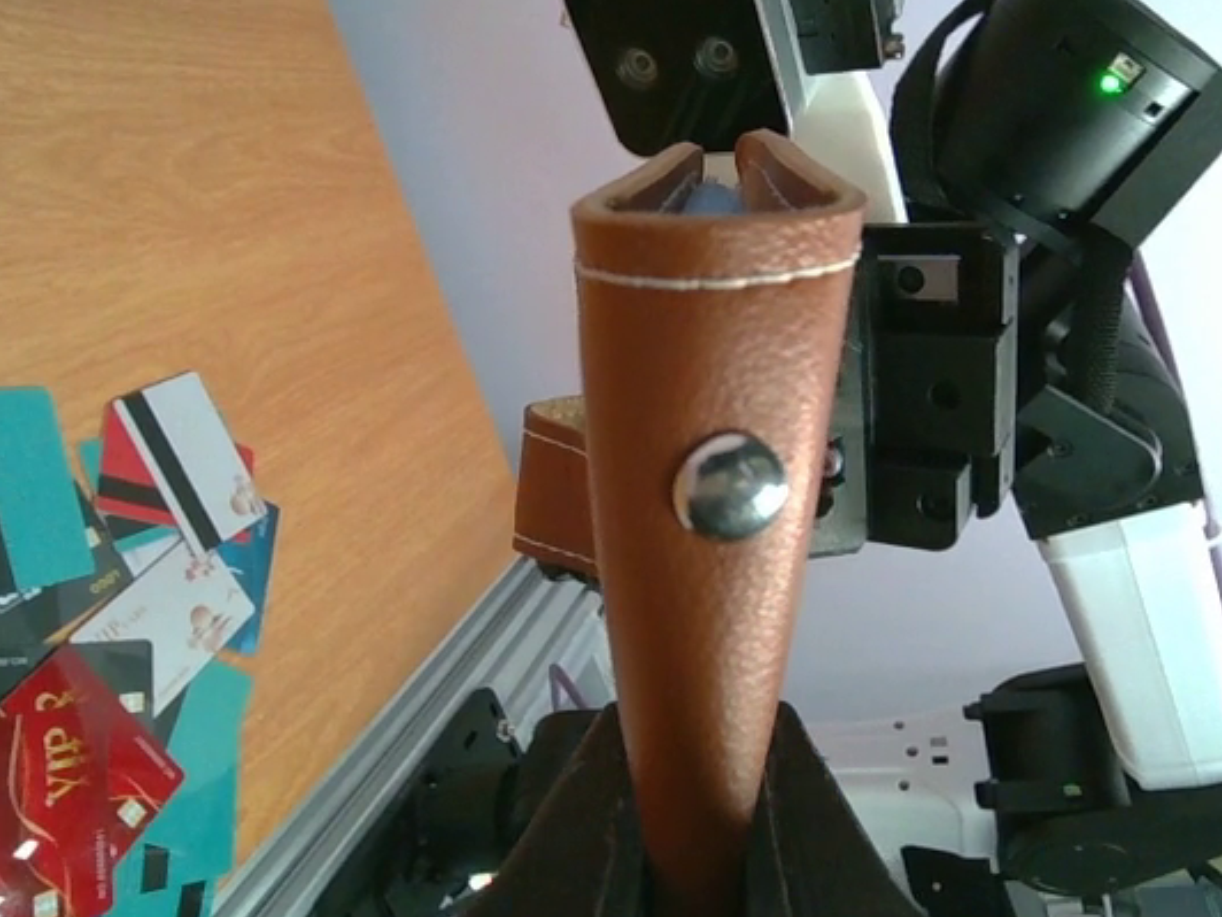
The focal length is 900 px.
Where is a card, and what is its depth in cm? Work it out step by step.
Pixel: (24, 541)
Opposite edges: (27, 389), (27, 589)
Apparent size = 589 - 389 = 200 px
Actual size ≈ 8.6 cm
Depth = focal length × actual size / apparent size = 900 × 8.6 / 200 = 38.7 cm
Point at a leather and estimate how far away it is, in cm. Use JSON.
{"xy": [708, 316], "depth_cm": 5.1}
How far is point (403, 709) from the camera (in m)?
0.57
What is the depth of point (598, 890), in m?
0.06
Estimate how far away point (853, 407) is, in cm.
18.6
